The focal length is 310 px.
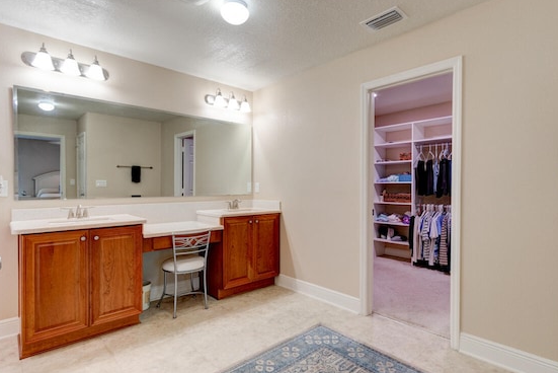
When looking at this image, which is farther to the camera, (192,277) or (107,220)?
(192,277)

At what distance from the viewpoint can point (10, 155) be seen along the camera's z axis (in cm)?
252

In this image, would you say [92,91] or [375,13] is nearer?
[375,13]

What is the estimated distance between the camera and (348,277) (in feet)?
9.65

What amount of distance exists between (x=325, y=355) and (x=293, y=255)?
1449 millimetres

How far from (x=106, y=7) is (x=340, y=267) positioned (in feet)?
9.38

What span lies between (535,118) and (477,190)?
555 millimetres

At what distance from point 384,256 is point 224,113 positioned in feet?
11.8

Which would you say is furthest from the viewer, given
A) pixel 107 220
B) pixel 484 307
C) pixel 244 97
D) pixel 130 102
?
pixel 244 97

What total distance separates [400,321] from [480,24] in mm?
2397

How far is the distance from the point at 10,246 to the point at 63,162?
76cm

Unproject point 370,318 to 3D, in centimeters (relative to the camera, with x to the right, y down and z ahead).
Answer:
(82, 119, 272)

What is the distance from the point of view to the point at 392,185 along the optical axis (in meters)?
5.34

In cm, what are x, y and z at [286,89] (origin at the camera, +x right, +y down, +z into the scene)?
(9, -113, 359)

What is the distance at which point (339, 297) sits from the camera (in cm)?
300

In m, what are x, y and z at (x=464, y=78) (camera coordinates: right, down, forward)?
(1.33, -0.77, 2.14)

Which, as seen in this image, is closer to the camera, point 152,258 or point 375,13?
point 375,13

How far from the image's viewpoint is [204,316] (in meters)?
2.82

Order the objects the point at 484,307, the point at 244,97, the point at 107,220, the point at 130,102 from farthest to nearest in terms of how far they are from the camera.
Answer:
the point at 244,97 > the point at 130,102 > the point at 107,220 > the point at 484,307

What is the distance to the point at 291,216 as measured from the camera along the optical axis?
3.57 metres

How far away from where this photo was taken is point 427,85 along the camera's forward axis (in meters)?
3.86

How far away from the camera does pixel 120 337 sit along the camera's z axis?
8.11ft

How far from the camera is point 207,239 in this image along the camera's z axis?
2990mm
